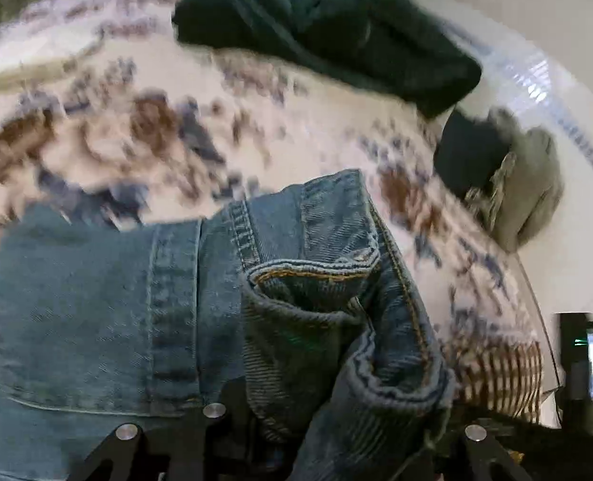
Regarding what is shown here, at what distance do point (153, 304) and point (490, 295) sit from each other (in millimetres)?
498

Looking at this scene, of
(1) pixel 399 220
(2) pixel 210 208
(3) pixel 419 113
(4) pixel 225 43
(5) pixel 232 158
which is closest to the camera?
(2) pixel 210 208

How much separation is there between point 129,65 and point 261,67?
0.279 meters

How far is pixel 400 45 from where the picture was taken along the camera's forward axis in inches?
23.86

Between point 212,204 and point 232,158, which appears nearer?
point 212,204

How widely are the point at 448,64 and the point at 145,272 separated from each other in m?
0.936

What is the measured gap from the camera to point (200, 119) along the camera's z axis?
38.0 cm

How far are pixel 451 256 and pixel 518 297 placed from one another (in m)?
0.228

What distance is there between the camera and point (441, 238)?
0.443 meters

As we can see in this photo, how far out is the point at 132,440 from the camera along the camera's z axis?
0.055m

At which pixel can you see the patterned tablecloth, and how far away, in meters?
[116,114], 0.331 meters

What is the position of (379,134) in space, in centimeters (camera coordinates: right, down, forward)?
(17.2, -22.9, 57.3)

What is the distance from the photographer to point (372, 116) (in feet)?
2.023

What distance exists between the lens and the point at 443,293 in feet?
1.199

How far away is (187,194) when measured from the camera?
0.967 feet

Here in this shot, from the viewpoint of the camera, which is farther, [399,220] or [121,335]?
[399,220]

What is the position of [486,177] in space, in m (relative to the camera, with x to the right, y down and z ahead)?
(0.418, -0.154, 0.538)

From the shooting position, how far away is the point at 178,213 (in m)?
0.277
